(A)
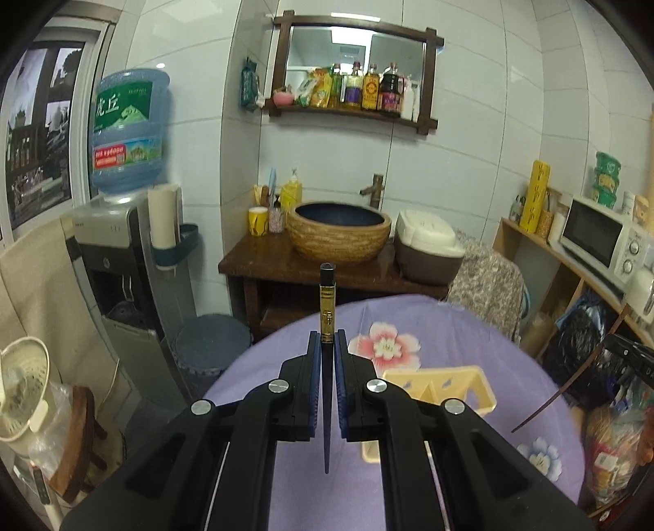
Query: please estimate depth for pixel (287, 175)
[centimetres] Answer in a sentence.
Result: I'd estimate 108.6 centimeters.
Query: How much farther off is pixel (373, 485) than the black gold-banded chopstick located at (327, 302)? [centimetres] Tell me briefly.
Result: 14.3 centimeters.
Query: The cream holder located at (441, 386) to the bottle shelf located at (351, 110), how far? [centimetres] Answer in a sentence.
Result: I'd say 98.7 centimeters.
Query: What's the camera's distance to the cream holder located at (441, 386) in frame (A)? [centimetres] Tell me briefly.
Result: Roughly 29.0 centimeters from the viewpoint.
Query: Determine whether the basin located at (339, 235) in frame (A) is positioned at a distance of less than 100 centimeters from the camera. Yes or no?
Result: yes
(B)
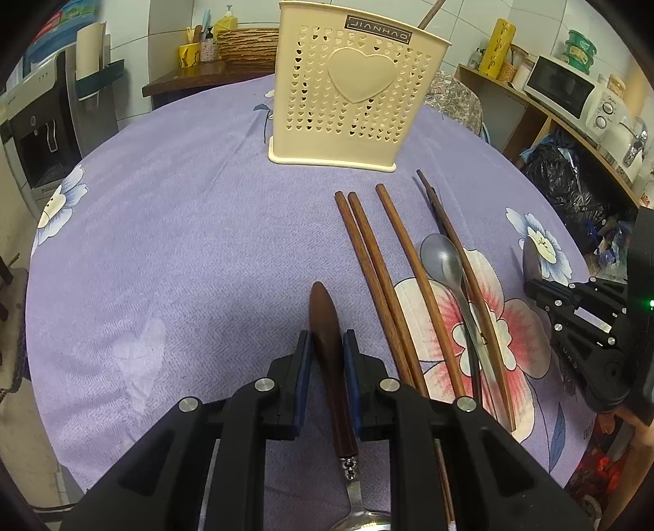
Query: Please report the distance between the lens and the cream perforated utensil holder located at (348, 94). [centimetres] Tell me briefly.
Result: Roughly 16.7 centimeters from the viewpoint.
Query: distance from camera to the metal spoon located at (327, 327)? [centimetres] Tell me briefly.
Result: Looks like 12.4 centimeters.
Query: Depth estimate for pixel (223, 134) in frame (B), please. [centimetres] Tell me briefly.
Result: 23.6 centimeters or so.
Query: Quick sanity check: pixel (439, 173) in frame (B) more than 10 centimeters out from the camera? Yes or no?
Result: yes
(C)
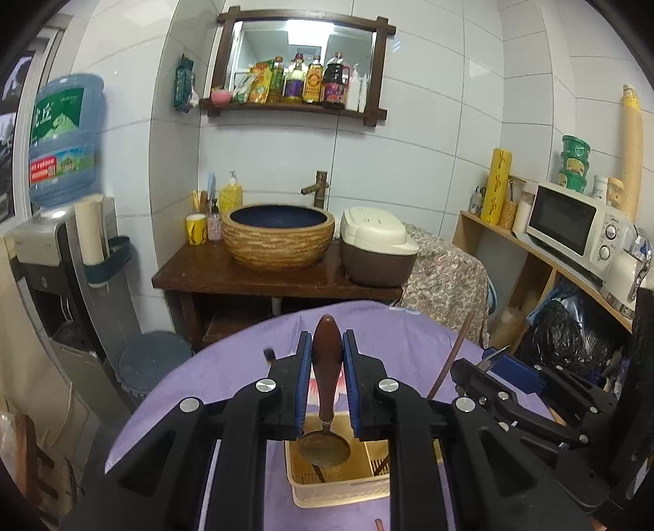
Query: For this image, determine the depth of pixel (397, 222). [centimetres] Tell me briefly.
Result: Close to 71.8 centimeters.
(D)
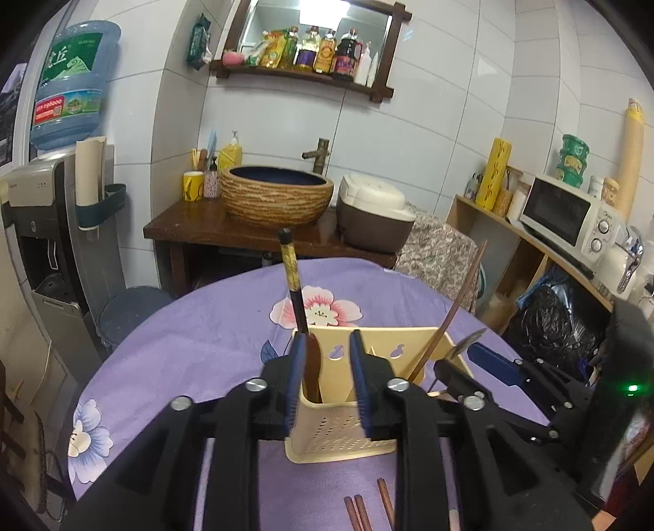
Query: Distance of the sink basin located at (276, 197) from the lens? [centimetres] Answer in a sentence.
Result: Its depth is about 64.9 centimeters.
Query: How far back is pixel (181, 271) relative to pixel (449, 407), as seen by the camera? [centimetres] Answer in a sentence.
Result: Pixel (181, 271) is 64.3 centimeters farther back.
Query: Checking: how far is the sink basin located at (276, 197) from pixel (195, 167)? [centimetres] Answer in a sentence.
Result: I get 53.0 centimeters.
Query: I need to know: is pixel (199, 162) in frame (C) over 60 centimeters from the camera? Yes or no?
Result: yes
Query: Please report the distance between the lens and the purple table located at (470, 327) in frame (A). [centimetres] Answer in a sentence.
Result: Its depth is about 57.6 centimeters.
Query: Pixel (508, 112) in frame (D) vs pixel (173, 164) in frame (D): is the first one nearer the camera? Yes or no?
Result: no
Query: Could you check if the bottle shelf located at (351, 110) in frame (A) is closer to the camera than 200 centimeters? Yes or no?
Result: yes
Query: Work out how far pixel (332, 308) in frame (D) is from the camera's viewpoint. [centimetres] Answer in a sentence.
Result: It's roughly 45.7 centimeters from the lens.
